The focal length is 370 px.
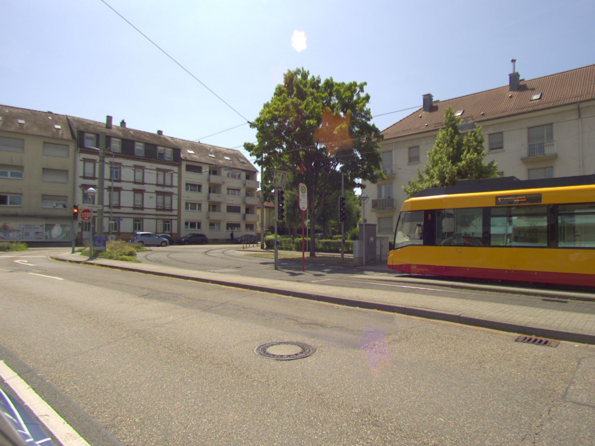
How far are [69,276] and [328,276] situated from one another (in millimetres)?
8855

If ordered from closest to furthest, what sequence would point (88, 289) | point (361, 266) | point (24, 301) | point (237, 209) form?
point (24, 301) < point (88, 289) < point (361, 266) < point (237, 209)

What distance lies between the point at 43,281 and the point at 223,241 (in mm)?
48161

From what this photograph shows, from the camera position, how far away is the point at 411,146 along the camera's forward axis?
31.6 meters

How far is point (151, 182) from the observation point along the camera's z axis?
2049 inches

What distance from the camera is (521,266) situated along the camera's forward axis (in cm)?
1089

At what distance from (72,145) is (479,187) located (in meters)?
47.5

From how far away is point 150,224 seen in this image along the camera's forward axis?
5166cm

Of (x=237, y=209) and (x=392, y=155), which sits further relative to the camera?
(x=237, y=209)

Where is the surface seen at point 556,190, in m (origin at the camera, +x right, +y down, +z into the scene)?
(7.39, -0.90, 10.43)

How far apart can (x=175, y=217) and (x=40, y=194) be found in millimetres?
16077

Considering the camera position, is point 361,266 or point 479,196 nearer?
point 479,196

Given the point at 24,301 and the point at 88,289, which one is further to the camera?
the point at 88,289

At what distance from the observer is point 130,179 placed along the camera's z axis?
50.0m

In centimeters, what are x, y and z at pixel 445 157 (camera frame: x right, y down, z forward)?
(693, -299, 1725)

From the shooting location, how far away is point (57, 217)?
44411 mm

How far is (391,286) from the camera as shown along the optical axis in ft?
36.0

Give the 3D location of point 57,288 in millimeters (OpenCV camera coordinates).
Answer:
(-6285, 1686, 10029)

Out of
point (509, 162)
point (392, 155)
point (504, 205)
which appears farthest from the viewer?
point (392, 155)

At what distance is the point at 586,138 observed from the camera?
23.4 metres

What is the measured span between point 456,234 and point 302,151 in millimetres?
11916

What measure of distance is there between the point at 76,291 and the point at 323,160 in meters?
15.9

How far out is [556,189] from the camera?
411 inches
